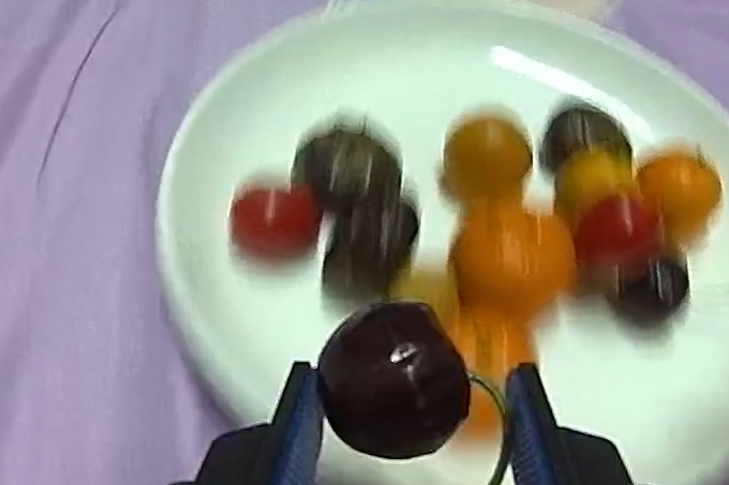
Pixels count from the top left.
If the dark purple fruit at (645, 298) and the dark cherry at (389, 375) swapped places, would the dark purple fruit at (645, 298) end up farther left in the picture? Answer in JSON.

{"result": "yes"}

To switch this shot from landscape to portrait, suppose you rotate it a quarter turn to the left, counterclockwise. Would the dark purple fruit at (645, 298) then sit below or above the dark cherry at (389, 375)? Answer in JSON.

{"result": "above"}

